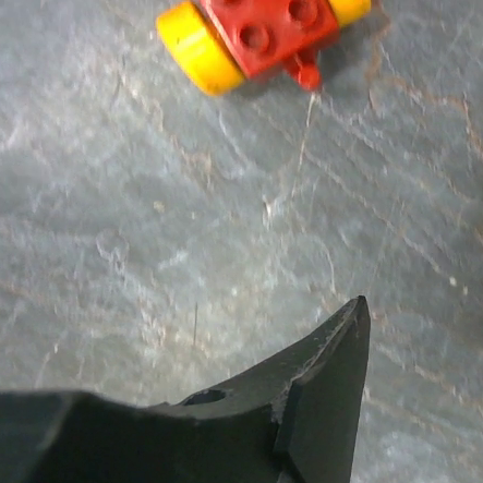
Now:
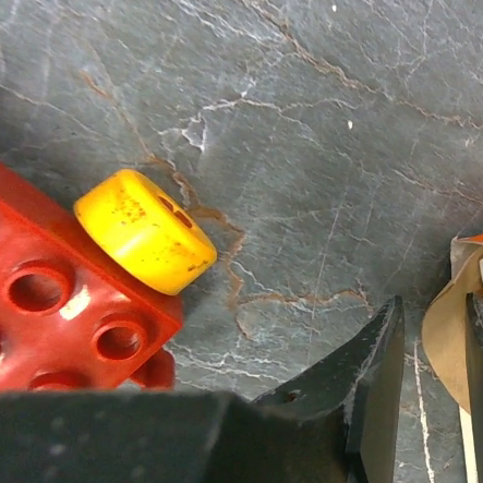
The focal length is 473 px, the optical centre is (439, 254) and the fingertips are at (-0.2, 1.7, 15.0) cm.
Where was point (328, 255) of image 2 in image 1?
[446, 63]
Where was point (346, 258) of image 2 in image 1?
[458, 70]
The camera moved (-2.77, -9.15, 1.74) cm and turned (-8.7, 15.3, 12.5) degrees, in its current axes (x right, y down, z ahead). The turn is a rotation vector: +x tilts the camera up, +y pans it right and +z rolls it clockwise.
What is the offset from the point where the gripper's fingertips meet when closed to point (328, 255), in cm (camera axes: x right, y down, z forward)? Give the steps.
Same point in image 1: (446, 63)
Lens distortion: small
With the camera's turn undone = (446, 63) rotated by (8.7, -15.3, -12.5) degrees = (257, -20)
Shift in y = -20 − 255 = -275 px
Pixels from centre = -20 − 254 = -274 px
Depth = (focal length × move down − pixels from centre × move ahead) / shift = (473 × (-9.15) − (-274) × 1.74) / (-275) = (-4327.95 − (-476.76)) / (-275) = -3851.19 / (-275) = 14.0 cm
Right of the camera = (x − centre x) × depth / focal length = (328 − 439) × 14.0 / 473 = -3.3 cm
Down from the camera = (y − centre y) × depth / focal length = (255 − 254) × 14.0 / 473 = 0.0 cm
From the fingertips = (right, down, depth) − fingertips = (-3.3, 0.0, 14.0) − (-0.2, 1.7, 15.0) = (-3.1, -1.7, -1.0) cm
Between the fingers? maybe
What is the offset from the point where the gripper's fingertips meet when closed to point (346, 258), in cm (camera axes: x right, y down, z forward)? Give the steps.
Same point in image 1: (458, 70)
Lens distortion: small
With the camera's turn undone = (458, 70) rotated by (8.7, -15.3, -12.5) degrees = (273, -13)
Shift in y = -13 − 258 = -271 px
Pixels from centre = -13 − 254 = -267 px
Depth = (focal length × move down − pixels from centre × move ahead) / shift = (473 × (-9.15) − (-267) × 1.74) / (-271) = (-4327.95 − (-464.58)) / (-271) = -3863.37 / (-271) = 14.3 cm
Right of the camera = (x − centre x) × depth / focal length = (346 − 439) × 14.3 / 473 = -2.8 cm
Down from the camera = (y − centre y) × depth / focal length = (258 − 254) × 14.3 / 473 = 0.1 cm
From the fingertips = (right, down, depth) − fingertips = (-2.8, 0.1, 14.3) − (-0.2, 1.7, 15.0) = (-2.6, -1.6, -0.7) cm
Between the fingers? maybe
